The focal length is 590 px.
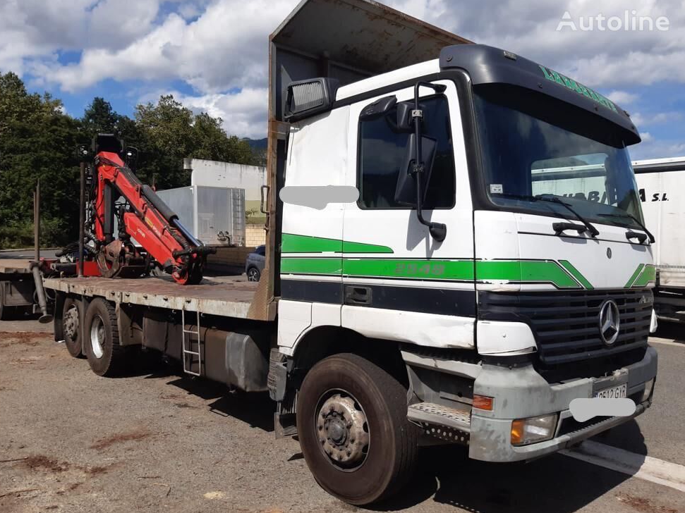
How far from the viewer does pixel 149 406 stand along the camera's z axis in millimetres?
6354

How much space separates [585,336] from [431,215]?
46.7 inches

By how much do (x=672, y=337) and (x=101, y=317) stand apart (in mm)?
10021

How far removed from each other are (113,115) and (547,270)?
64968 millimetres

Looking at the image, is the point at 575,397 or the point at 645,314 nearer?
the point at 575,397

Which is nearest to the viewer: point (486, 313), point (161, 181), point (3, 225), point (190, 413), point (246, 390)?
point (486, 313)

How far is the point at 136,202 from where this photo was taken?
9436 mm

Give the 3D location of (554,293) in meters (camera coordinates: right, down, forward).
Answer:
(1.22, 0.21, 3.39)

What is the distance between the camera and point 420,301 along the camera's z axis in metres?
3.56

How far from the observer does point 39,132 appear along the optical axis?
48.8 meters

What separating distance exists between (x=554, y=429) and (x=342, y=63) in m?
3.82

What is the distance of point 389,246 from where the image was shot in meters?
3.77

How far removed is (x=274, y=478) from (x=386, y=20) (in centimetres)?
399

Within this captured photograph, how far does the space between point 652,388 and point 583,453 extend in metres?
1.02

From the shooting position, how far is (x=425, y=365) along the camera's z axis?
3.53 metres

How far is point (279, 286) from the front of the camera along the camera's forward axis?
188 inches

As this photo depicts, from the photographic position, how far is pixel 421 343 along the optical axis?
3.50 meters

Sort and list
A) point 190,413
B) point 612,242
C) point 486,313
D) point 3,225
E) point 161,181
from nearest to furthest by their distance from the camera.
point 486,313 < point 612,242 < point 190,413 < point 3,225 < point 161,181

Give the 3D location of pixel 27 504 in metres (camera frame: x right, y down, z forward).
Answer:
(-2.14, 1.69, 3.98)

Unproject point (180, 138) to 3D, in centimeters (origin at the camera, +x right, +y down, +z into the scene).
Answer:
(-1745, -1271, 6317)

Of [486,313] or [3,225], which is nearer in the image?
[486,313]

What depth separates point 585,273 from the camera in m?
3.56

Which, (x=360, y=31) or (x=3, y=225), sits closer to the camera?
(x=360, y=31)
